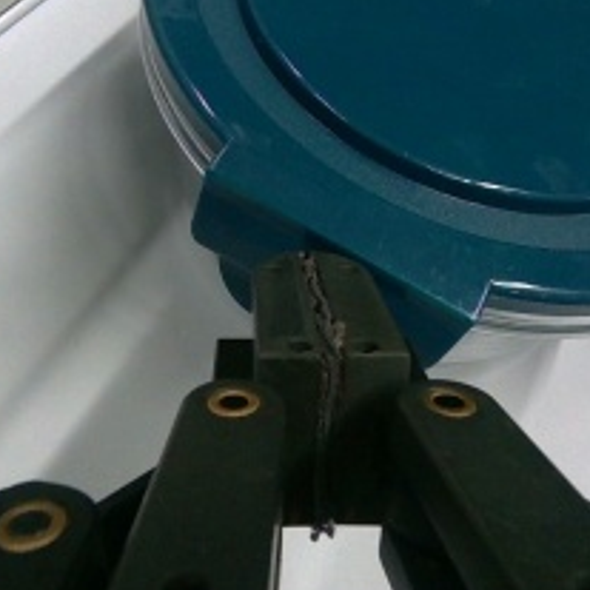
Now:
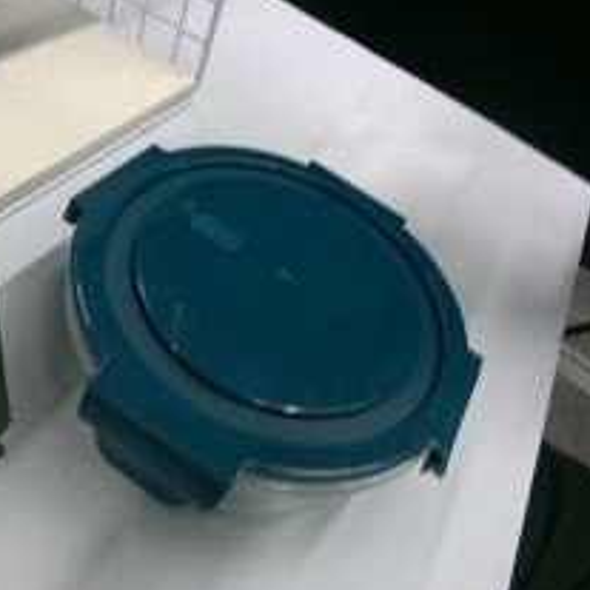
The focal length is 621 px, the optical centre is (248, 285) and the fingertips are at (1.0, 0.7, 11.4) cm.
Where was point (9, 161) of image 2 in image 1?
out of view
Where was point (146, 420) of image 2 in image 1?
[313, 229]
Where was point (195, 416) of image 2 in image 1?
[394, 216]
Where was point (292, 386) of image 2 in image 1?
[527, 160]
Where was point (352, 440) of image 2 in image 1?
out of view
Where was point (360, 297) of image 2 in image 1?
out of view
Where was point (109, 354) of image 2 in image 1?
[235, 131]
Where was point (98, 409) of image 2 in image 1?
[228, 218]
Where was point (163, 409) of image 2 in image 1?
[336, 208]
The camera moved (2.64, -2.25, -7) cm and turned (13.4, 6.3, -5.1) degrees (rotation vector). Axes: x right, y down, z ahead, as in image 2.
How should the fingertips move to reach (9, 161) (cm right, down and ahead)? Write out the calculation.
Same point in image 1: out of view, so can't triangulate
Estimated depth ≈ 29.4 cm
Right of the camera = (x − centre x) × depth / focal length = (9 − 248) × 29.4 / 621 = -11.3 cm
Down from the camera = (y − centre y) × depth / focal length = (161 − 285) × 29.4 / 621 = -5.9 cm
From the fingertips = (right, down, depth) − fingertips = (-11.3, -5.9, 29.4) − (1.0, 0.7, 11.4) = (-12.3, -6.6, 18.0) cm
Between the fingers? no
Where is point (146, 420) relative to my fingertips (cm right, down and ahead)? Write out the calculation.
Same point in image 1: (313, 229)
Lens distortion: small
Without the rotation = (313, 229) rotated by (-13.4, -6.3, 5.1) degrees = (243, 378)
Parallax in x = 243 − 146 = 97 px
Pixels from centre = 243 − 248 = -5 px
Depth = (focal length × move right − pixels from centre × move ahead) / parallax = (621 × 2.64 − (-5) × (-7)) / 97 = (1639.44 − 35) / 97 = 1604.44 / 97 = 16.5 cm
Right of the camera = (x − centre x) × depth / focal length = (146 − 248) × 16.5 / 621 = -2.7 cm
Down from the camera = (y − centre y) × depth / focal length = (420 − 285) × 16.5 / 621 = 3.6 cm
From the fingertips = (right, down, depth) − fingertips = (-2.7, 3.6, 16.5) − (1.0, 0.7, 11.4) = (-3.7, 2.9, 5.1) cm
Between the fingers? no
